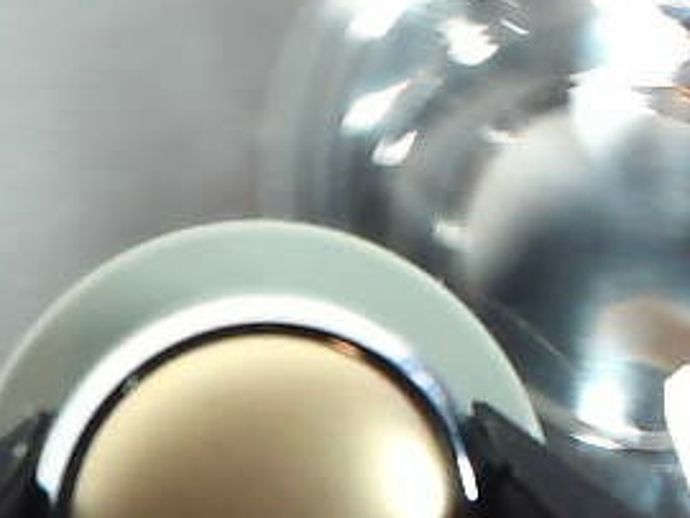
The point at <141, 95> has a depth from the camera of 49.9cm.
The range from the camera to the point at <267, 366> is 12.8cm.
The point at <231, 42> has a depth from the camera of 50.2cm.
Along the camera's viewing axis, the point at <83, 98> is 50.1cm out.
